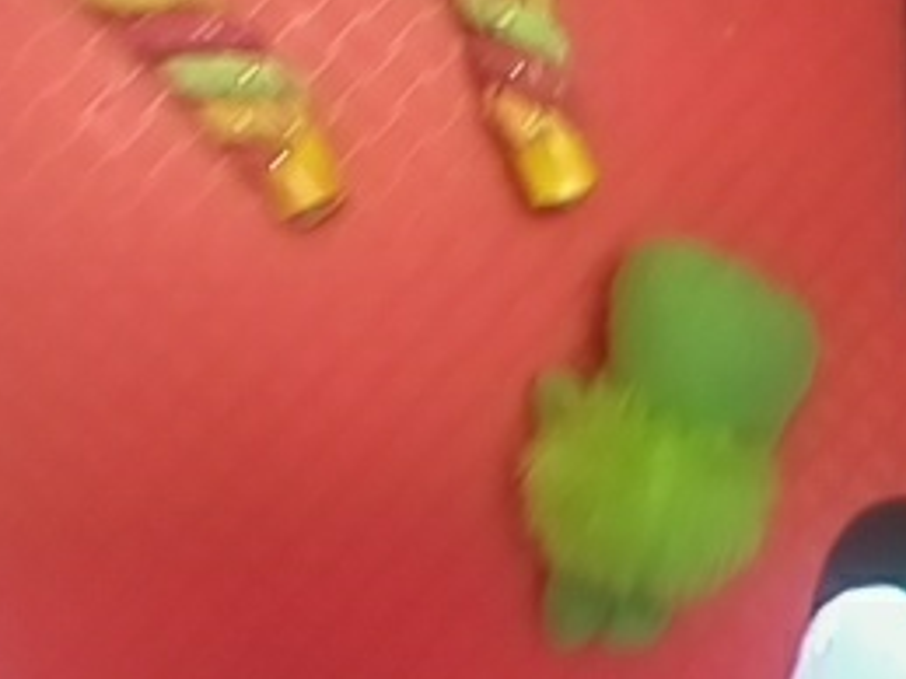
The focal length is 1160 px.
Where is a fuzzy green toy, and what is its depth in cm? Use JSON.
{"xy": [652, 470], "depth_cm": 19.2}
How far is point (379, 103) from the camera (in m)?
0.22
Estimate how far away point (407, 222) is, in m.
0.22
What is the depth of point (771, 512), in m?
0.23
